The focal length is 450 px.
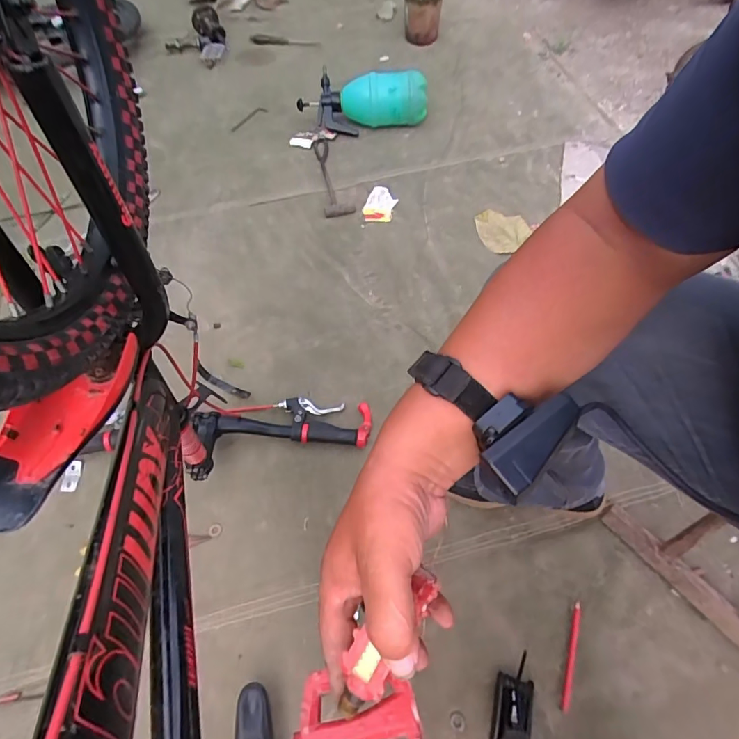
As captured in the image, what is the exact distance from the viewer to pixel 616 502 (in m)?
0.717

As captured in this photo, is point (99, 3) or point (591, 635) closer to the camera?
point (99, 3)

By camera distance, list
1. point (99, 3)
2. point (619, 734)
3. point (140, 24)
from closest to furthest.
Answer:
point (99, 3) < point (619, 734) < point (140, 24)

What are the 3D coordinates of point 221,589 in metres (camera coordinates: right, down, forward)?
(-0.224, 0.333, 0.680)

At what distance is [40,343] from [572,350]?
373mm

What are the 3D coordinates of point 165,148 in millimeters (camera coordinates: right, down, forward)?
(-565, -611, 1243)

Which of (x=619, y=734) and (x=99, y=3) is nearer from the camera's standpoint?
(x=99, y=3)

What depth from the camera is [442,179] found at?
1.101m

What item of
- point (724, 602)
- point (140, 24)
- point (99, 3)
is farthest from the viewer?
point (140, 24)

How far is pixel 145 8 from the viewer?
150.5 cm

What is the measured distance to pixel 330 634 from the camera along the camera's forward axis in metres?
0.282

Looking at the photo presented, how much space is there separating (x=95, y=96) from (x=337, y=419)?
56.1 cm

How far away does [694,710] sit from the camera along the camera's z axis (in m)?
0.593

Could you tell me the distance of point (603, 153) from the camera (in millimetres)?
1099

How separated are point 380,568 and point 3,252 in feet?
1.363

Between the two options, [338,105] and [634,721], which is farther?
[338,105]

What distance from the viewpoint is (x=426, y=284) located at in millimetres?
952

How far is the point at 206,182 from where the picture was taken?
1107mm

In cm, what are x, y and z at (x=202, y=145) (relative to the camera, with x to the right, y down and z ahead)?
(-44.9, -60.5, 121.1)

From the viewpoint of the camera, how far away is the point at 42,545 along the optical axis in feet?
2.351

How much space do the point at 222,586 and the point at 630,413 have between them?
2.009ft

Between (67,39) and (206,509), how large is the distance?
630mm

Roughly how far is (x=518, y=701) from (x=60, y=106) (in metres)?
0.763
